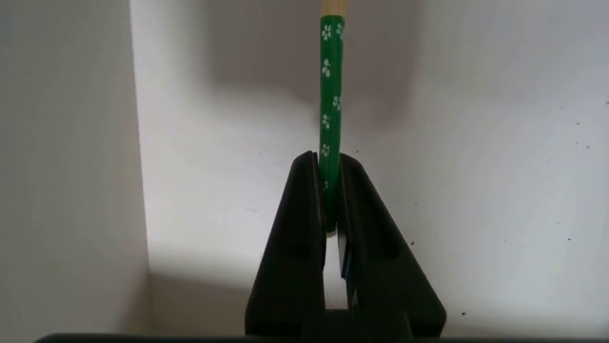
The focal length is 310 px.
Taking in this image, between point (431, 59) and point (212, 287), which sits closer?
point (431, 59)

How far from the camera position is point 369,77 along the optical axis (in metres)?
0.155

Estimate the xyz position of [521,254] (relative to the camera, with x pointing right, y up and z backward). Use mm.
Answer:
(137, -54, -195)

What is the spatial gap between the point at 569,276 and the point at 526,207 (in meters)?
0.066

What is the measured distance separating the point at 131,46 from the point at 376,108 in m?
0.127

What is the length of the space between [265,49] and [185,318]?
206mm

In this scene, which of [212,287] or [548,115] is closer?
[548,115]

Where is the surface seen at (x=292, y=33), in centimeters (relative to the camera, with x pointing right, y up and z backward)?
(-0.6, 6.4, -14.7)

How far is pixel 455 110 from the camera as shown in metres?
0.159

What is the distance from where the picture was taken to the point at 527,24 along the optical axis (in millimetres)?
140

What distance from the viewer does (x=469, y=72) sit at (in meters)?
0.151

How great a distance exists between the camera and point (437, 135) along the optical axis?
166 millimetres

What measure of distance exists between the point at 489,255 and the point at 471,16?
0.142 meters

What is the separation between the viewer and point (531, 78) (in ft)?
0.492

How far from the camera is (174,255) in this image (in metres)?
0.211

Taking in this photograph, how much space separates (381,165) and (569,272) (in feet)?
0.476

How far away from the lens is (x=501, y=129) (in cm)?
16.2

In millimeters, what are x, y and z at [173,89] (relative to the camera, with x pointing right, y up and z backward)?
(-68, 42, -162)

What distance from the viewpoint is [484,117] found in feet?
0.524

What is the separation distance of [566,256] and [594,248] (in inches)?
0.60
